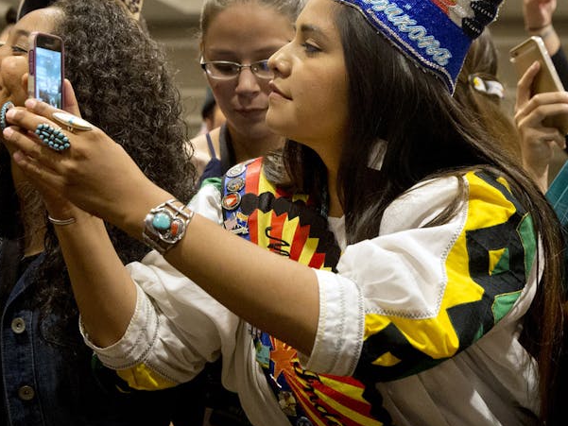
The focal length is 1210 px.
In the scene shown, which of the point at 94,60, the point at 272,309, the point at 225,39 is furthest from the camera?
the point at 225,39

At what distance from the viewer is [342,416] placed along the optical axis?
170 centimetres

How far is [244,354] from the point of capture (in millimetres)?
1830

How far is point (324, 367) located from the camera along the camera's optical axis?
1533 millimetres

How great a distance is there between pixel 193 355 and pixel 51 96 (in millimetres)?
439

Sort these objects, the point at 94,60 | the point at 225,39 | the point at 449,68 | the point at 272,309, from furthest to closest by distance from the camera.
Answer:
the point at 225,39 → the point at 94,60 → the point at 449,68 → the point at 272,309

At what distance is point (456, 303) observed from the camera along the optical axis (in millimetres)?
1577

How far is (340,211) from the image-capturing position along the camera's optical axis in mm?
1859

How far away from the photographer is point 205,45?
2746mm

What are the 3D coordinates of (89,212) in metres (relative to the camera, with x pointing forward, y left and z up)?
(1.55, 0.25, 0.00)

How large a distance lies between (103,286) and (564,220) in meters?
0.71

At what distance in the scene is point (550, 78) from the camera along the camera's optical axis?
2.53 meters

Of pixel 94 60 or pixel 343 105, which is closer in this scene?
pixel 343 105

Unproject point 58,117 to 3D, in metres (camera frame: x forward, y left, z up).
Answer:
(1.54, 0.28, 0.12)

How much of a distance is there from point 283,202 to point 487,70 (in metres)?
1.34

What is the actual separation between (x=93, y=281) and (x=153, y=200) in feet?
0.76

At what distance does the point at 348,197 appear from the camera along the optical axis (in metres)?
1.80

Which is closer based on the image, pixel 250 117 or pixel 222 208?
pixel 222 208

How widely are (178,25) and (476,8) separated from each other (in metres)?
12.3

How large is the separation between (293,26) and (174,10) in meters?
10.3

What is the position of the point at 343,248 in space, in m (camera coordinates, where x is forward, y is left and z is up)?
(1.81, -0.09, -0.05)

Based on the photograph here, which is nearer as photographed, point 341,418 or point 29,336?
point 341,418

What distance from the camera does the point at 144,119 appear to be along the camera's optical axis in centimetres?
215
